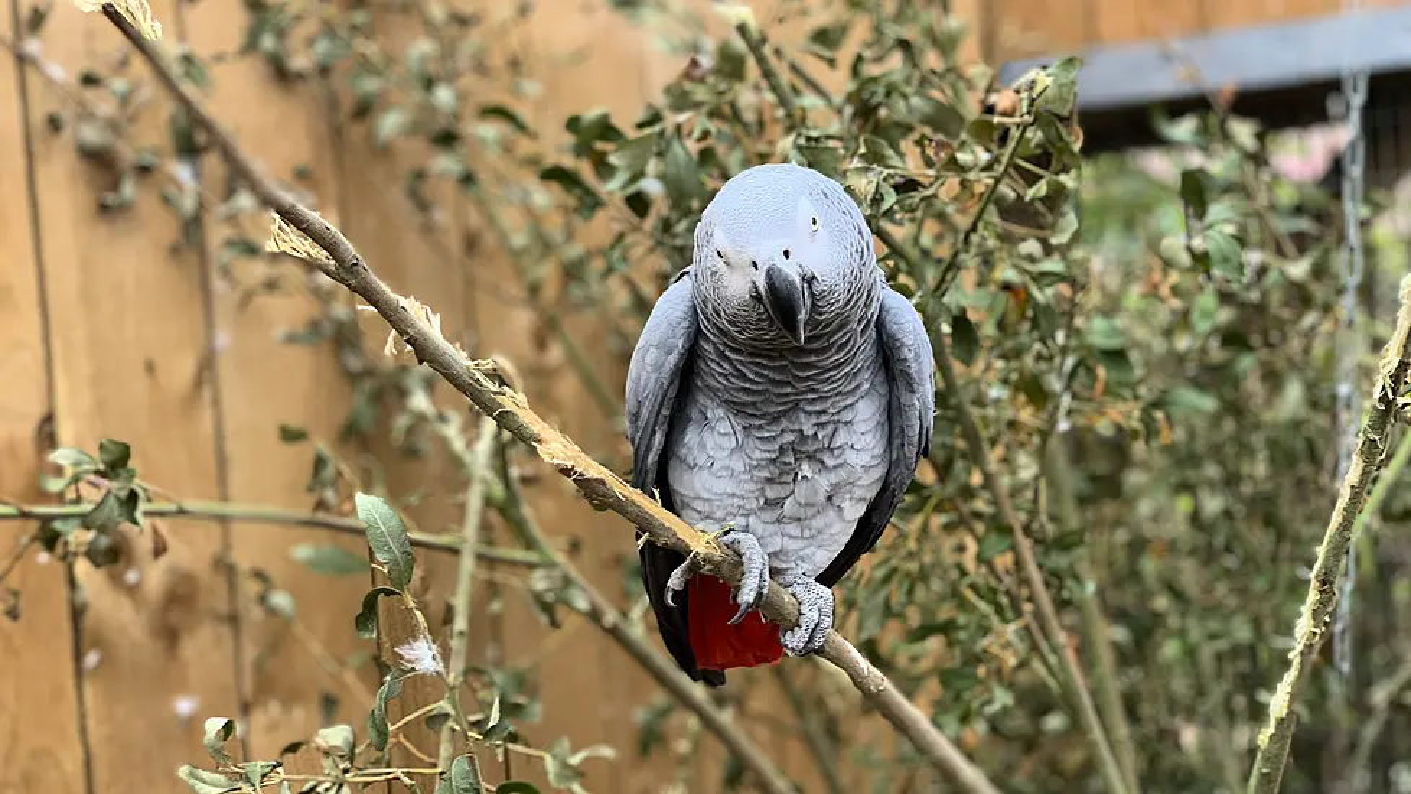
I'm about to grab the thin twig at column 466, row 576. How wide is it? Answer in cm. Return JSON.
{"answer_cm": 0.8}
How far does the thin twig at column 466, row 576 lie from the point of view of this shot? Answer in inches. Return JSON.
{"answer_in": 33.4}
